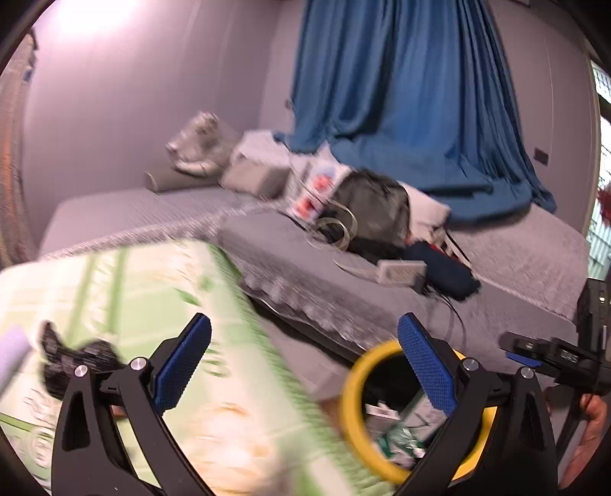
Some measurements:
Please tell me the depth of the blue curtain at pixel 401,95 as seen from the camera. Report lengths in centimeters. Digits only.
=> 122.9
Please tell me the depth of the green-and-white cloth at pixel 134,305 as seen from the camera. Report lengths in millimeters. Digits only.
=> 293
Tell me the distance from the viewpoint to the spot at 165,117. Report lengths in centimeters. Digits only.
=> 140.8
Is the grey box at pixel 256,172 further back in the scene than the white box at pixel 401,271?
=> Yes
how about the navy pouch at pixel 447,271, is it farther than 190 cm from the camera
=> No
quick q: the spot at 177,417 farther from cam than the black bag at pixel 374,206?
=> No
